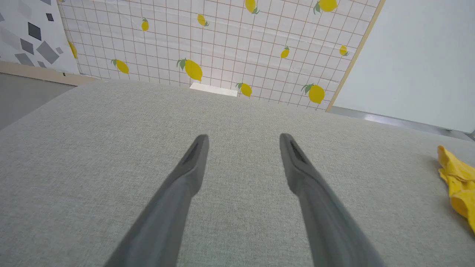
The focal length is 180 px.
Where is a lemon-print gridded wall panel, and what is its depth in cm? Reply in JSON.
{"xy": [222, 44], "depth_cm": 74.4}
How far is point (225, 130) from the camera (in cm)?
25.3
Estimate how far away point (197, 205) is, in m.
0.160
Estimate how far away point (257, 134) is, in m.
0.257
